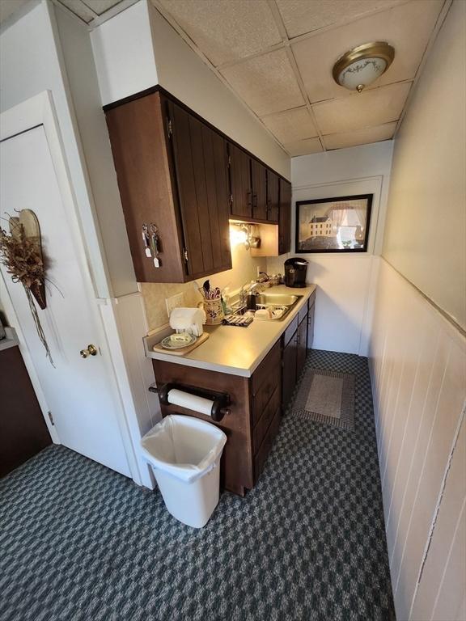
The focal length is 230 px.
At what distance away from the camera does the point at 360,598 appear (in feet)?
3.33

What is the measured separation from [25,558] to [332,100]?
3348 mm

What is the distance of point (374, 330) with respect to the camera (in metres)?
2.52

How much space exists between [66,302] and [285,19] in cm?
174

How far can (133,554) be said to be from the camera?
1.20 meters

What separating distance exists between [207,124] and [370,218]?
7.12 feet

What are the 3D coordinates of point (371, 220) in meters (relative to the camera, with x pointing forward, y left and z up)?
(2.65, -1.57, 1.02)

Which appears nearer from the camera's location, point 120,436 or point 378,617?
point 378,617

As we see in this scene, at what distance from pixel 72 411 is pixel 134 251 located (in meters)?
1.29

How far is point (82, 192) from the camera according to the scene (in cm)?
106

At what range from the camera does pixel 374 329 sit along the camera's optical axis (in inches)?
99.4

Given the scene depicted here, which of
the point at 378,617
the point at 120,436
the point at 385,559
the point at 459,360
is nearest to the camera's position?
the point at 459,360

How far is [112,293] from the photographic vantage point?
1.18 metres

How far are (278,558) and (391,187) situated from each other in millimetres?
3046

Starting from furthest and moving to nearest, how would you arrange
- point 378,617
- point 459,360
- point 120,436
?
1. point 120,436
2. point 378,617
3. point 459,360

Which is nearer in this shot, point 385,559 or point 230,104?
point 385,559

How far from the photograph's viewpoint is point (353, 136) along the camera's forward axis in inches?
90.2

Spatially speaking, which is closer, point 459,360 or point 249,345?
point 459,360

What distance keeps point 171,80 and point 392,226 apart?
1.92 m

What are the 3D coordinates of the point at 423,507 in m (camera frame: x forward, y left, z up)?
(0.77, -0.62, -0.65)

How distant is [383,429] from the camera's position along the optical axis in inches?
61.7

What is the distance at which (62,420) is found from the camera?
1.79 m

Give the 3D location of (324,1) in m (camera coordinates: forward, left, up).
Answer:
(0.97, -0.38, 1.27)
